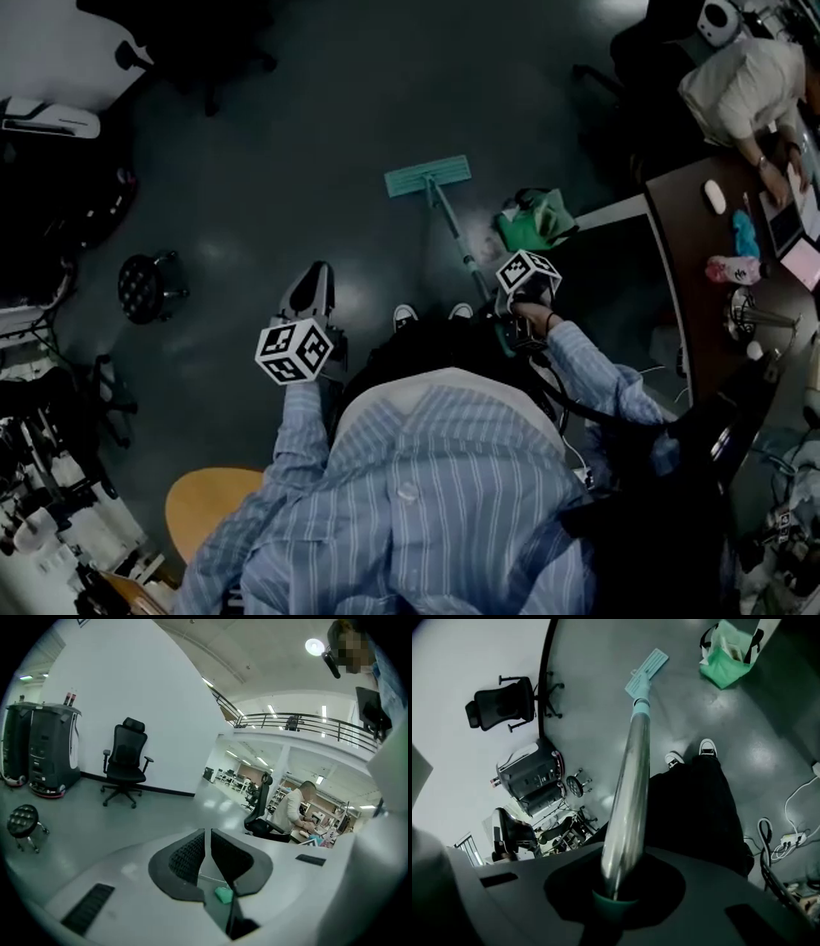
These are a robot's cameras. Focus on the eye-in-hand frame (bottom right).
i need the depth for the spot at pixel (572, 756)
5.0 feet
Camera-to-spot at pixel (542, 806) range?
7.1 feet
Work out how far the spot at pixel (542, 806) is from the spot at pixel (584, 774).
4.9 feet
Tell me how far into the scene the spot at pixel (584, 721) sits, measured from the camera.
3.5 feet
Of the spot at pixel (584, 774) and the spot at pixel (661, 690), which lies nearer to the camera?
the spot at pixel (661, 690)
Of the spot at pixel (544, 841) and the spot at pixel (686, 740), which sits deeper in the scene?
the spot at pixel (544, 841)
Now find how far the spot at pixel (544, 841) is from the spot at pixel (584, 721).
6.9 feet
